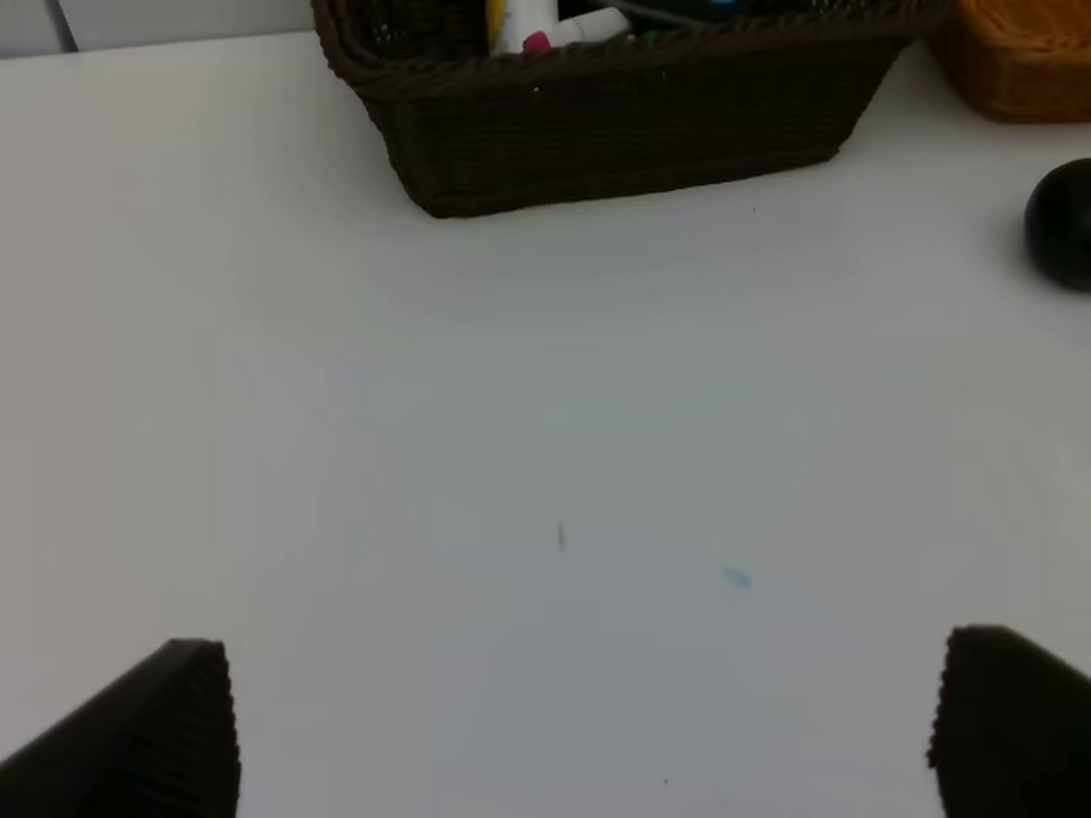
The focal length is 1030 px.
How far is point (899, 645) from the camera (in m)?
0.404
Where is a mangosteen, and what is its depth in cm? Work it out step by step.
Position in the image: (1066, 224)
Edge pixels: (1057, 167), (1057, 283)
Apparent size = 283 − 167 = 116 px
True size ≈ 5.6 cm
Distance = focal length × true size ÷ apparent size = 1030 × 5.6 ÷ 116 = 49.7 cm
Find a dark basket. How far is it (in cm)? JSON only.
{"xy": [614, 111], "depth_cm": 49.7}
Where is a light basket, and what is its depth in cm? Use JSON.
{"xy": [1023, 70], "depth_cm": 55.8}
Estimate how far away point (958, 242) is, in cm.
54.4
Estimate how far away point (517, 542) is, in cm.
42.6
